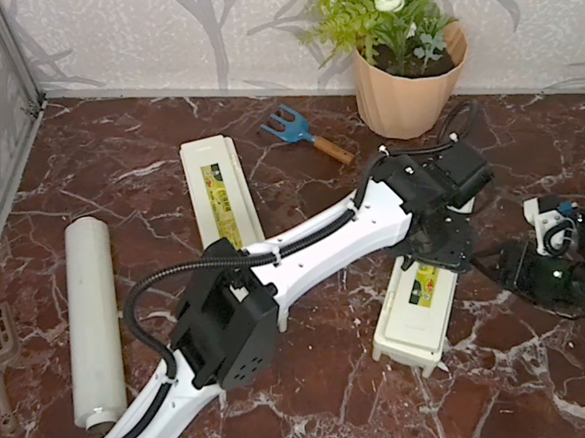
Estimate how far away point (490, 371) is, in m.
0.879
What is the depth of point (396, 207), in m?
0.630
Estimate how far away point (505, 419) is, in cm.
84.1
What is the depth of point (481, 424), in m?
0.834
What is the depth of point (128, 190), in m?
1.089
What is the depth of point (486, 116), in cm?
120.2
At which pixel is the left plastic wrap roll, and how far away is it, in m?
(94, 319), 0.883 m
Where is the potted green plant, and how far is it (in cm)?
(409, 68), 111.1 cm
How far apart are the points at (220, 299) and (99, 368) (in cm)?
34.1
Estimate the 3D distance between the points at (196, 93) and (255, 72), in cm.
13.0
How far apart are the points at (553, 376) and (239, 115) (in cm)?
70.1
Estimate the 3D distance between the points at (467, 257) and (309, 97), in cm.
53.0
